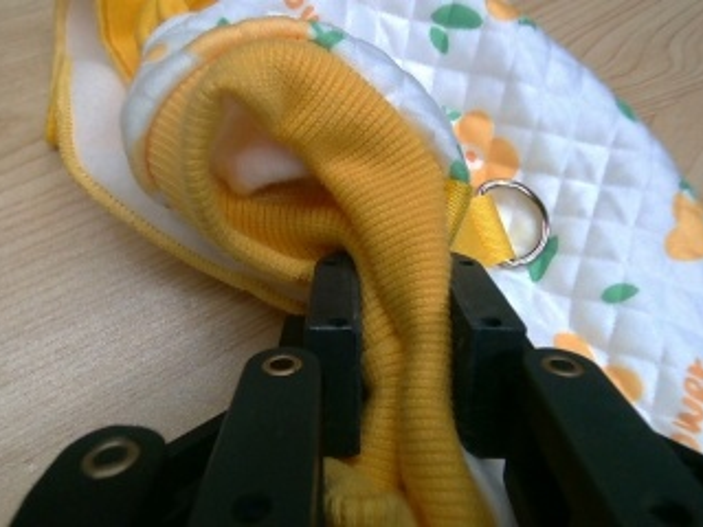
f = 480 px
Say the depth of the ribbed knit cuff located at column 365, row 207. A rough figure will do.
Around 3 inches
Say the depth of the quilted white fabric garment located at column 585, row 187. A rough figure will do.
Around 5 inches
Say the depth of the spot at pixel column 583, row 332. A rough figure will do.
Around 5 inches
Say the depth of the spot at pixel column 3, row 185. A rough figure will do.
Around 5 inches
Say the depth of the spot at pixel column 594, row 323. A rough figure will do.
Around 5 inches
